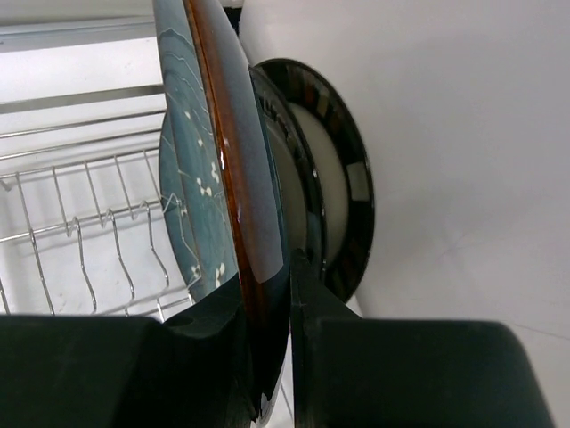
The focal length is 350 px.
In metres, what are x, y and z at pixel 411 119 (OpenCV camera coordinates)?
(0.096, -0.074, 0.284)

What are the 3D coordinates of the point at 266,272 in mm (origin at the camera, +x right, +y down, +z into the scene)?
(-7, 17, 96)

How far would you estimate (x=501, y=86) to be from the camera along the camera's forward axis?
210mm

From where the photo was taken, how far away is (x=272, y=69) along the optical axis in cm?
26.0

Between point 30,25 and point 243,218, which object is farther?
point 30,25

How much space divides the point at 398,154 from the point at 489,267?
0.118 meters

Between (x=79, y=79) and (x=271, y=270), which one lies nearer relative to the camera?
(x=271, y=270)

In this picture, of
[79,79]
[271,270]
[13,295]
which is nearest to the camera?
[271,270]

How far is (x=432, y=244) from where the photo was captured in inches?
11.90

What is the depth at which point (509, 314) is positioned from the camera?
0.251 m

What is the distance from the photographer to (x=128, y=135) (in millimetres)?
400

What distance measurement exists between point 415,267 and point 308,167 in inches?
6.90

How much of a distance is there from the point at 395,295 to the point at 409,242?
7.4cm

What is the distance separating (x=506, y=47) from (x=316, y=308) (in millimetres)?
204

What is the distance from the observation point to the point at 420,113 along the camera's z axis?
273 mm

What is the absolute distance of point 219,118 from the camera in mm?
89

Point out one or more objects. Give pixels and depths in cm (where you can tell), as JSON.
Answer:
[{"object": "speckled dark teal plate", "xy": [233, 152], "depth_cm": 9.0}, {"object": "silver wire dish rack", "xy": [81, 232]}]

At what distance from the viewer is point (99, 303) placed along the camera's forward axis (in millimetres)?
346
